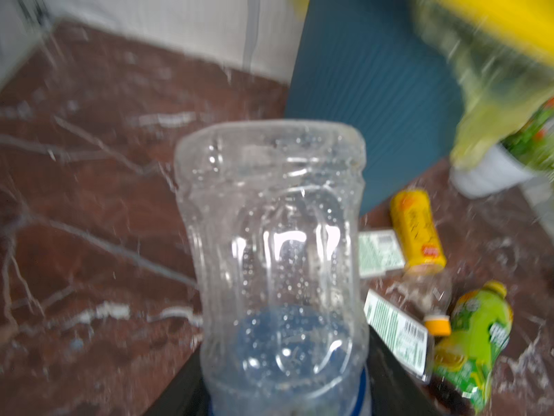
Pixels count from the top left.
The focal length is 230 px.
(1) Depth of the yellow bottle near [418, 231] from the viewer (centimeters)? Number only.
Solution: 35.7
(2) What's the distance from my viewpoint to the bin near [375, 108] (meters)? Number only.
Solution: 0.195
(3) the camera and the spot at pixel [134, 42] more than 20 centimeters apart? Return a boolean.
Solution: True
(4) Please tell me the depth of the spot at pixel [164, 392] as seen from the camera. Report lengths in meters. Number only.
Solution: 0.065
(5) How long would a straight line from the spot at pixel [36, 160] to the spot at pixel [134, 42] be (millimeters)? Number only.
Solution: 285
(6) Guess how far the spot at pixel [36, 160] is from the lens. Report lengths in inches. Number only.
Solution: 12.5
